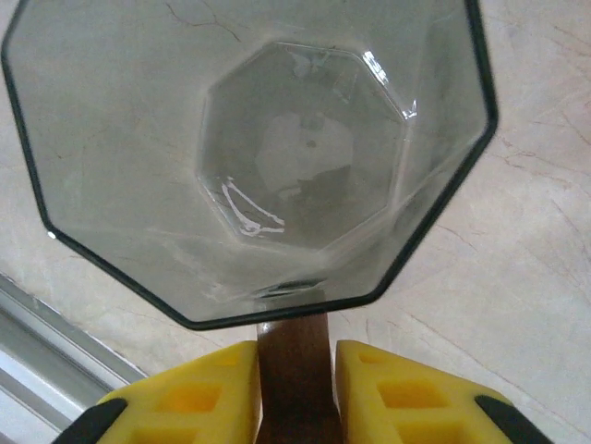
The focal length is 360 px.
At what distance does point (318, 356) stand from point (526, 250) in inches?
4.38

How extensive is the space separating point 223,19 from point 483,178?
0.12 m

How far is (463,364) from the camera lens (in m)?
0.15

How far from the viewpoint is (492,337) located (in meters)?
0.15

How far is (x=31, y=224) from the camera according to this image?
171mm

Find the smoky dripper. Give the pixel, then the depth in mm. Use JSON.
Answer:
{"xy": [250, 157], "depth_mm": 155}

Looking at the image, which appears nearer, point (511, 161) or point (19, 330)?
point (511, 161)

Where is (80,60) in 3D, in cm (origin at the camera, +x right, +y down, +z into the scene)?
(-9.5, -7.3, 16.1)

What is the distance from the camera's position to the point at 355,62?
0.15 meters

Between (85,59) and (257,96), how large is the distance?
0.266 ft

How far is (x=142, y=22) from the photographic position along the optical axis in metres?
0.16

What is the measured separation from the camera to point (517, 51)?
5.43 inches

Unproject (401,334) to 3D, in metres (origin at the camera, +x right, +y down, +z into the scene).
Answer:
(0.047, 0.047, 0.153)

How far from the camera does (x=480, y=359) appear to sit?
150 millimetres

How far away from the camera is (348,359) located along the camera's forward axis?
78 millimetres

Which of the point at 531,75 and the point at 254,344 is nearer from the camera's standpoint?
the point at 254,344

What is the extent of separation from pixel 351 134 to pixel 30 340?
181 millimetres

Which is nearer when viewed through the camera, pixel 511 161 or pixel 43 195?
pixel 511 161
